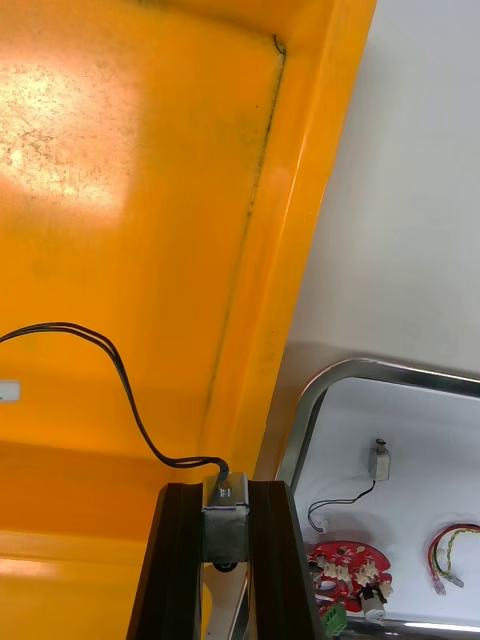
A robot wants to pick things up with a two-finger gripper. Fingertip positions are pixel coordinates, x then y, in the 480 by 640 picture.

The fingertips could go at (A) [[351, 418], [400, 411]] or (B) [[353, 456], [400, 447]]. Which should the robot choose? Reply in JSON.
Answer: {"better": "B", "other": "misses"}

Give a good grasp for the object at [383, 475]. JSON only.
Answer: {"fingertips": [[355, 459], [399, 455]]}

